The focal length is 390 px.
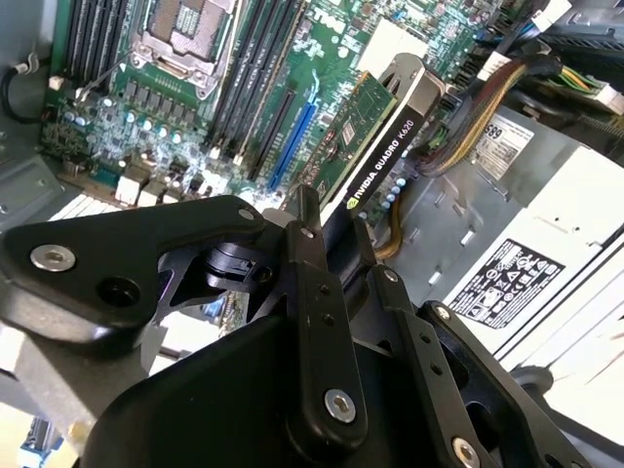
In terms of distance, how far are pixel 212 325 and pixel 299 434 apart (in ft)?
0.71

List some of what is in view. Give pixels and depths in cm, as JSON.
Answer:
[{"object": "gpu", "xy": [382, 166], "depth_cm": 15.8}]

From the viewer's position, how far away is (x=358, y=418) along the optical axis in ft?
0.21

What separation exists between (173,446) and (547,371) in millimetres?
629

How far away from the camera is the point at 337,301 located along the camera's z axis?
9.0 cm

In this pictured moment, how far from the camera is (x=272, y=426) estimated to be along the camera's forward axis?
6.3 centimetres

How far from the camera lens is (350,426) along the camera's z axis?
0.06m

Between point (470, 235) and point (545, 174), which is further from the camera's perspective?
point (470, 235)

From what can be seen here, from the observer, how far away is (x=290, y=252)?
10.6 centimetres

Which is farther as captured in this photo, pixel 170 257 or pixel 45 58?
pixel 45 58

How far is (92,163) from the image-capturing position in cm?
35.6

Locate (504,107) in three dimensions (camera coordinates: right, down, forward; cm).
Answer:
(14.6, -9.4, 28.8)

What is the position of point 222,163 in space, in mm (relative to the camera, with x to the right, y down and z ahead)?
(-82, -65, 359)

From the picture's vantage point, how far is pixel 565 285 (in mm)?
257

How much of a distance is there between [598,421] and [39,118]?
122.1cm

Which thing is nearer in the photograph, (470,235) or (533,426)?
(533,426)

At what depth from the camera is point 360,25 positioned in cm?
30.4

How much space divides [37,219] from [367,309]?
277 mm
